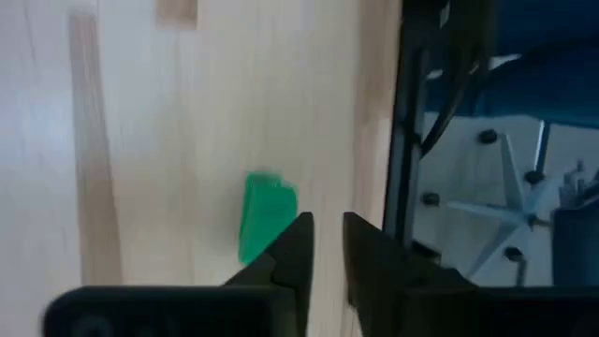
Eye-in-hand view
**Give me the range from the camera to the point at <362, 270>.**
81 millimeters.

**Give me the range from the camera to the point at <243, 33>.**
129 millimeters.

**Give me the range from the camera to the point at <128, 210>.**
123 millimeters.

**Give me the range from the camera to the point at <448, 65>.**
142 millimeters.

